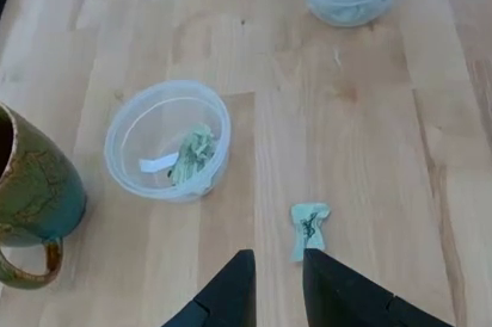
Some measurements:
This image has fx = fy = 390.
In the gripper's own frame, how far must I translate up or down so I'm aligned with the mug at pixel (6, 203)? Down by 1.6 inches
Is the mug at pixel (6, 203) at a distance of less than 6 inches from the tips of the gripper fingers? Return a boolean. False
